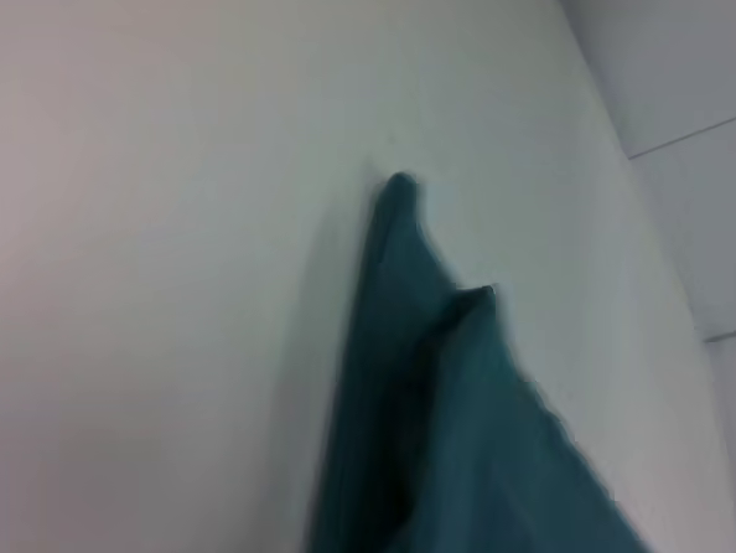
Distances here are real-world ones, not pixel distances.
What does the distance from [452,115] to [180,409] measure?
280mm

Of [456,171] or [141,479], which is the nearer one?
[141,479]

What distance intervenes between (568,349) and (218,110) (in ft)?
1.045

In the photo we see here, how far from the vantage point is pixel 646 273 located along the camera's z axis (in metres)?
0.844

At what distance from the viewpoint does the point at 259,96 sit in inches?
9.68

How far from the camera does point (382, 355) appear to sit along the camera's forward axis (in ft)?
0.865

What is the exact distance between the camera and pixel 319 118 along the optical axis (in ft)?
0.911

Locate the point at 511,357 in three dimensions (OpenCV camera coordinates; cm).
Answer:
(6.9, 4.0, 36.6)

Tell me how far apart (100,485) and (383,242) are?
0.523ft

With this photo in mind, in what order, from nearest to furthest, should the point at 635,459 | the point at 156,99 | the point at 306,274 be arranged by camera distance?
the point at 156,99 → the point at 306,274 → the point at 635,459

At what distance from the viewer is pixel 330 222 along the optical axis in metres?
0.263

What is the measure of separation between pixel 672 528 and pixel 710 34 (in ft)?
1.861

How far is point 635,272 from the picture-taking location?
779 millimetres

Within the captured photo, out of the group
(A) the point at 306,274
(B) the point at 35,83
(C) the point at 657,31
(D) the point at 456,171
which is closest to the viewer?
(B) the point at 35,83

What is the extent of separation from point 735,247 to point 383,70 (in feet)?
2.833

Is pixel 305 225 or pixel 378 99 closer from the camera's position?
pixel 305 225

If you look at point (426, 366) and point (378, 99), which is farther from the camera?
point (378, 99)

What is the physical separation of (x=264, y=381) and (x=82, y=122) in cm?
8.0

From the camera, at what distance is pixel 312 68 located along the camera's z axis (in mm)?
285

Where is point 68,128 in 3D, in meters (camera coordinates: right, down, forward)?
(-0.067, -0.033, 0.171)

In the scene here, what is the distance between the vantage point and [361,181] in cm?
29.4

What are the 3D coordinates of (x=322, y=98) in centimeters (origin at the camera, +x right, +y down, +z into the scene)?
(-1.7, -6.7, 28.5)

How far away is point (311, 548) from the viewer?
20.2cm
